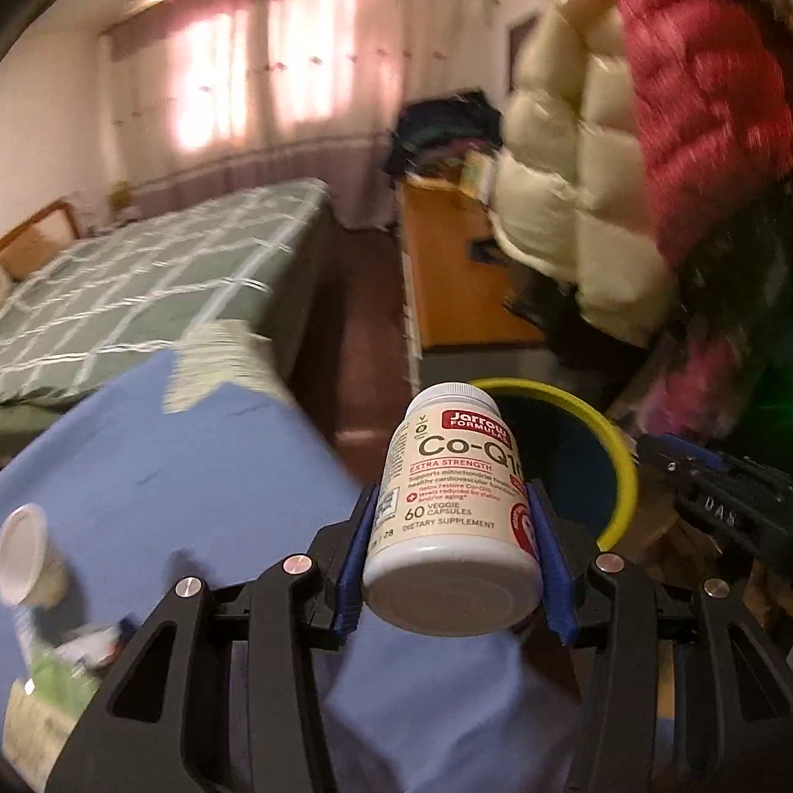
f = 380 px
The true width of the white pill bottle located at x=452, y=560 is 4.0 cm.
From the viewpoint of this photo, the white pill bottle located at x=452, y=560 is 7.3 cm away.
